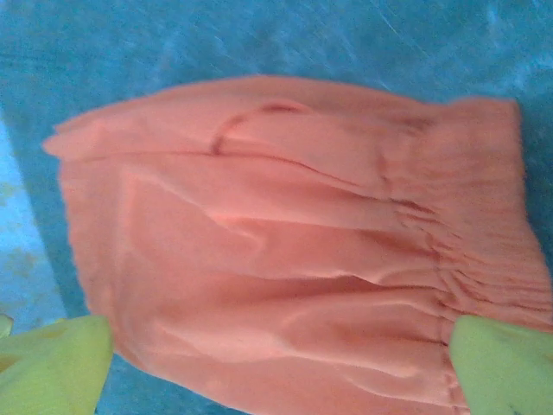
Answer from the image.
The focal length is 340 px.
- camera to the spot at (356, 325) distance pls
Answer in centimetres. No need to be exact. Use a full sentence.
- Along the camera's viewing axis, the spot at (356, 325) is 18 cm out.
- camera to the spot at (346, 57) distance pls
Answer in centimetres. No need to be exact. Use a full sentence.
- Along the camera's viewing axis, the spot at (346, 57) is 19 cm out.
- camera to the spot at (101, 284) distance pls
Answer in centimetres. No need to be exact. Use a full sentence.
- Along the camera's viewing axis, the spot at (101, 284) is 43 cm out.
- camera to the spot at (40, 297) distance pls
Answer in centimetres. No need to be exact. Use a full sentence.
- Along the camera's viewing axis, the spot at (40, 297) is 64 cm out.
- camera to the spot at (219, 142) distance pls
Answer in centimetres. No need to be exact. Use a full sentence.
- Along the camera's viewing axis, the spot at (219, 142) is 21 cm out.
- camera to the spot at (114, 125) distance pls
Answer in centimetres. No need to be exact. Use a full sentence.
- Along the camera's viewing axis, the spot at (114, 125) is 32 cm out.
